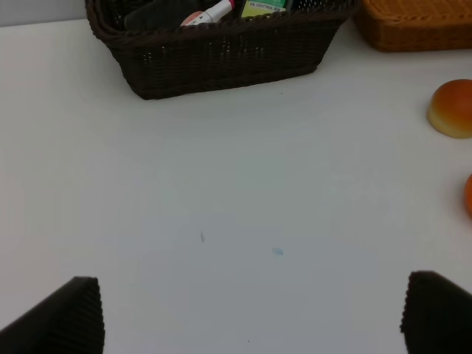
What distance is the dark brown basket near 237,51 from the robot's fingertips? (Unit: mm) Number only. 416
